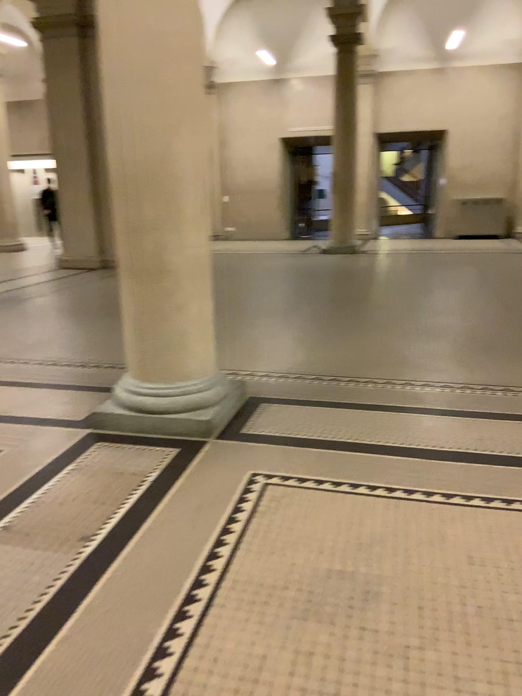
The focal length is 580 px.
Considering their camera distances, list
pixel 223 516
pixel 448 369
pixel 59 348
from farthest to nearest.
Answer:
pixel 59 348, pixel 448 369, pixel 223 516

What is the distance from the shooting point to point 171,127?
2924 millimetres

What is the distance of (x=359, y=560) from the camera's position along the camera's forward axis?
211cm

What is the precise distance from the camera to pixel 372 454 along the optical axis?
2953mm

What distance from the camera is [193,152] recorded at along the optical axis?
9.86 ft

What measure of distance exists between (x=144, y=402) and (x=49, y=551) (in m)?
1.16

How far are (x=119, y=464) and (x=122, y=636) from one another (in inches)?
46.8

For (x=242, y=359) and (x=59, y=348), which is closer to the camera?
(x=242, y=359)

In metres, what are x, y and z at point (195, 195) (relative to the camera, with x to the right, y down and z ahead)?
(-0.34, -0.76, 3.06)

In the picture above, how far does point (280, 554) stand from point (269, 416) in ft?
4.51

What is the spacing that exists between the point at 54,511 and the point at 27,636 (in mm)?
775

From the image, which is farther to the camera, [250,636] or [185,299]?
[185,299]

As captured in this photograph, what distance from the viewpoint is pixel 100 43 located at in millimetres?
2924

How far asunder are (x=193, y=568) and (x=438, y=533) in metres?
0.95

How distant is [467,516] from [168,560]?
121 centimetres

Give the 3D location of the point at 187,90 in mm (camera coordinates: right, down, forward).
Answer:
(-363, -1258, 2906)

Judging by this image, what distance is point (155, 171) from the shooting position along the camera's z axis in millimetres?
2996

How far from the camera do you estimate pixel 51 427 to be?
338 cm

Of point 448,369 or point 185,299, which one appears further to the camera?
point 448,369

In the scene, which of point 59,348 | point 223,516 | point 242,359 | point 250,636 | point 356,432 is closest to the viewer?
point 250,636

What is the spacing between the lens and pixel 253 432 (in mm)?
3266

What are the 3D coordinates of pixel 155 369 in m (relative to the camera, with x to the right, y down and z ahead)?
(-0.59, 0.16, 3.24)

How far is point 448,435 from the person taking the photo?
10.3ft
